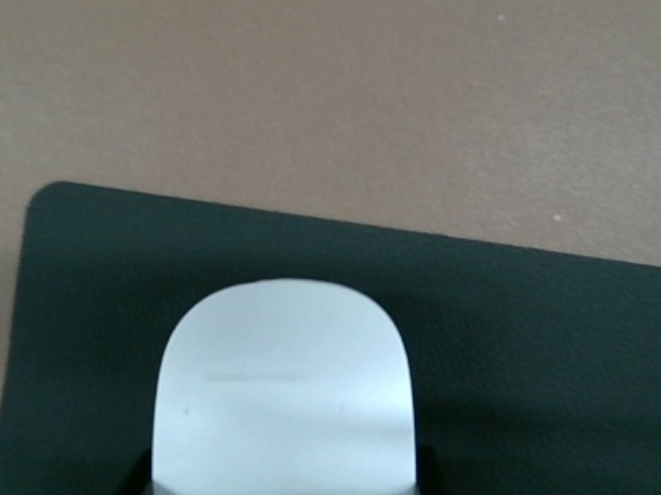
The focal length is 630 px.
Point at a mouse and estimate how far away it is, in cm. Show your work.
Position in the image: (286, 465)
Edges: (152, 449), (415, 449)
Size in the image = 415 − 152 = 263 px
Real size ≈ 5.7 cm
Distance = focal length × real size ÷ size in the image = 630 × 5.7 ÷ 263 = 13.7 cm
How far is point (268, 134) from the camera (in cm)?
17.1
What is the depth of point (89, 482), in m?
0.180
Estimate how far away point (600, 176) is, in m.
0.162
